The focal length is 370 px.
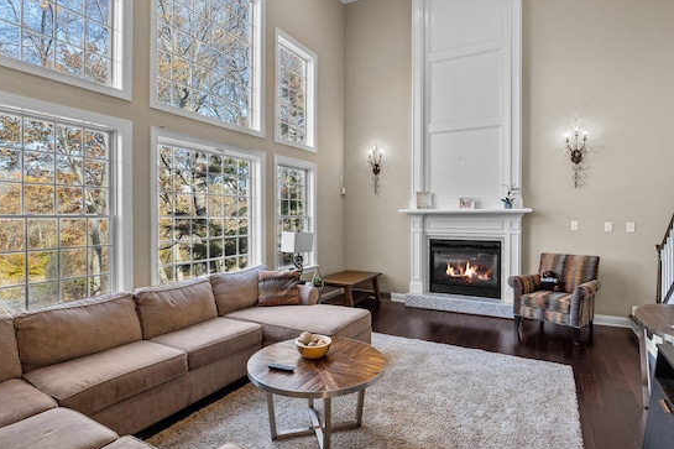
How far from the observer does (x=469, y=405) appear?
8.71 feet

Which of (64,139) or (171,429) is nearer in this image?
(171,429)

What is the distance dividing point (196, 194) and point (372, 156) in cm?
323

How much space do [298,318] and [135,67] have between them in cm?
270

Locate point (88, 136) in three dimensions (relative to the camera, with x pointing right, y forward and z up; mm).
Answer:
(-2069, 3116, 735)

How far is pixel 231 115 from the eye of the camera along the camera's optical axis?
4426 mm

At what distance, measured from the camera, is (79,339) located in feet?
8.20

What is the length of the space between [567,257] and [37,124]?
18.5 feet

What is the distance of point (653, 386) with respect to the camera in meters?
1.89

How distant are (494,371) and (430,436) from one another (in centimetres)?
125

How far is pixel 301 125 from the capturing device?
5.70m

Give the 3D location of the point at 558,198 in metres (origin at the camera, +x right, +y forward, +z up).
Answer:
(3.04, 4.91, 0.36)

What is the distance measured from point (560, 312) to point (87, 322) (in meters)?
4.48

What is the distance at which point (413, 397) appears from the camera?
277 centimetres

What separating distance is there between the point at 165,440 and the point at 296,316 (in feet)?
4.67

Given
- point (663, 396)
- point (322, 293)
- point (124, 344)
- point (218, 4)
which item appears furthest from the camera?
point (322, 293)

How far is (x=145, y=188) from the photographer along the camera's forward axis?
3.42m

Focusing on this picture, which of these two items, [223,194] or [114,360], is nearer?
[114,360]

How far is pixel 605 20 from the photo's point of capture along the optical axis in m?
4.62

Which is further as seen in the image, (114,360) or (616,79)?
(616,79)

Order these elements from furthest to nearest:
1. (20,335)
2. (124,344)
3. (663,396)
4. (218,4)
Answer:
(218,4)
(124,344)
(20,335)
(663,396)

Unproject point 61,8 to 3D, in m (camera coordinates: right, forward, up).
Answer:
(-2.16, 2.93, 1.70)

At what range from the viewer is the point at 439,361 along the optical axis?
346cm
